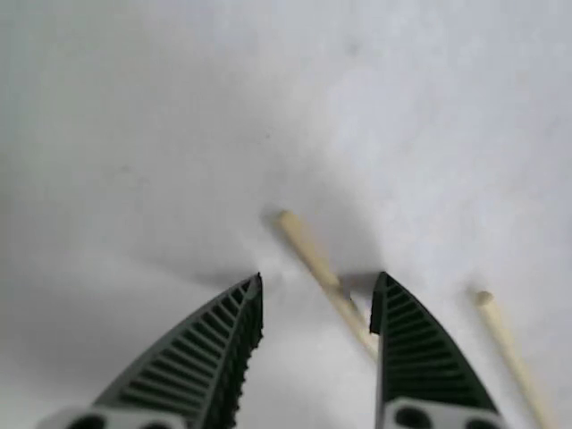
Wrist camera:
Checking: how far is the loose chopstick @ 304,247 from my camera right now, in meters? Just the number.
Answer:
0.133
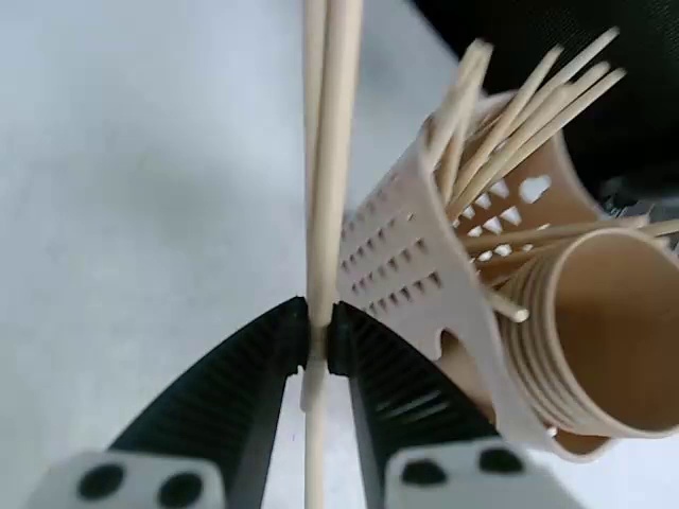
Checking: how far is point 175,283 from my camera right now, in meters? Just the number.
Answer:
0.293
